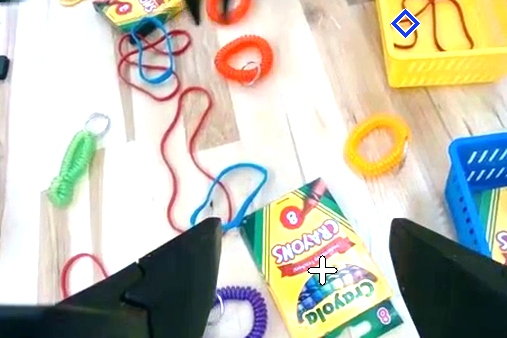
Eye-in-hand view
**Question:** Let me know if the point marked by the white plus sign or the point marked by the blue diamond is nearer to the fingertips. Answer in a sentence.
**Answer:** The hand is nearer to either the point marked by the white plus sign or the point marked by the blue diamond, and that one is the point marked by the white plus sign.

